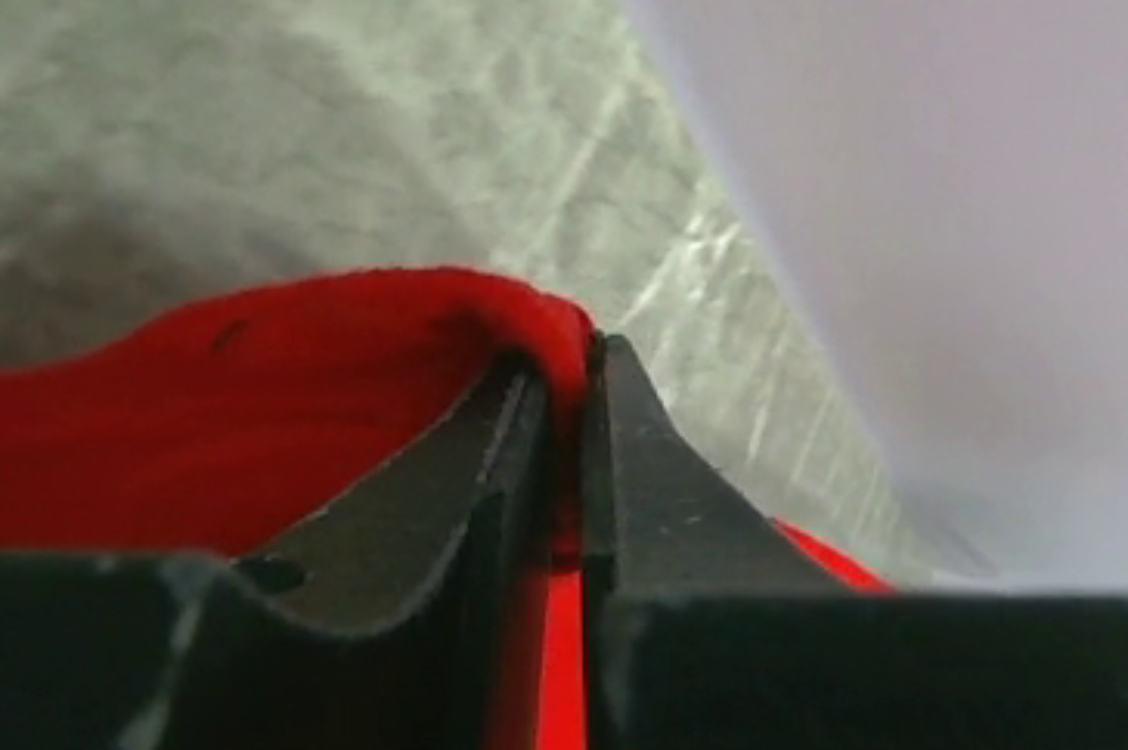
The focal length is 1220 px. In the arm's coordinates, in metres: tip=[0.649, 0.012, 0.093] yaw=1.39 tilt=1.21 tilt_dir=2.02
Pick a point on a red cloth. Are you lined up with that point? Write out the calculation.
Red cloth: pixel (230, 416)
Where the gripper would land if lowered straight down: (337, 304)
Offset right in the picture ≈ -0.014 m
Offset up in the picture ≈ -0.013 m
Picture right, in the arm's axes = (cos(yaw), sin(yaw)) = (cos(1.39), sin(1.39)) = (0.180, 0.984)
Picture up, in the arm's axes = (-sin(yaw), cos(yaw)) = (-0.984, 0.180)
Move = offset right * picture right + offset up * picture up = -0.014 * (0.180, 0.984) + (-0.013) * (-0.984, 0.180) = (0.010, -0.016) m
Goal = tip + move = (0.649, 0.012) + (0.010, -0.016) = (0.659, -0.004) m
Length of the move = sqrt(0.010^2 + (-0.016)^2) = 0.019 m
Lined up (within 0.02 m)? 0.019 < 0.02, so yes
